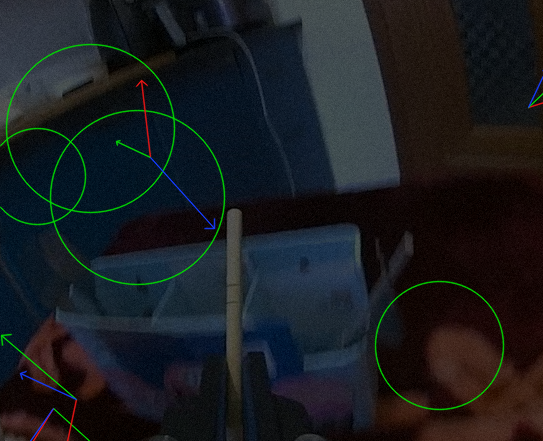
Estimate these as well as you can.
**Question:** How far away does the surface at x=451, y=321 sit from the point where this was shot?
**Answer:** 282 mm

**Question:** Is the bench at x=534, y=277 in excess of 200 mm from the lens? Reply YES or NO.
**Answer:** YES

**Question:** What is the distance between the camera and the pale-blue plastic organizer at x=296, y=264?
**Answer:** 244 mm

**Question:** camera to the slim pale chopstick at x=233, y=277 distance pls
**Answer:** 127 mm

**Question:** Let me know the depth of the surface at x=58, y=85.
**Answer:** 995 mm

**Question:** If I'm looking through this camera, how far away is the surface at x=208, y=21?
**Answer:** 1298 mm

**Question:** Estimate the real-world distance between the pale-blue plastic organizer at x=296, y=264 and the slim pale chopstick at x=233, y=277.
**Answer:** 120 mm

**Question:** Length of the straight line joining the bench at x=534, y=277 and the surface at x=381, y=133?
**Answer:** 1291 mm

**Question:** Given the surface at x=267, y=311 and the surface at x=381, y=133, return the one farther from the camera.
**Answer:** the surface at x=381, y=133

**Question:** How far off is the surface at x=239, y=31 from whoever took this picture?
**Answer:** 1289 mm

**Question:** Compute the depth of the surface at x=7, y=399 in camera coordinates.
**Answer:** 322 mm

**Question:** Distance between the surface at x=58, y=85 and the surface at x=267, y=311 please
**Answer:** 1034 mm

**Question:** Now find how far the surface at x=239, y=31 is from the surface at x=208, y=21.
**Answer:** 116 mm

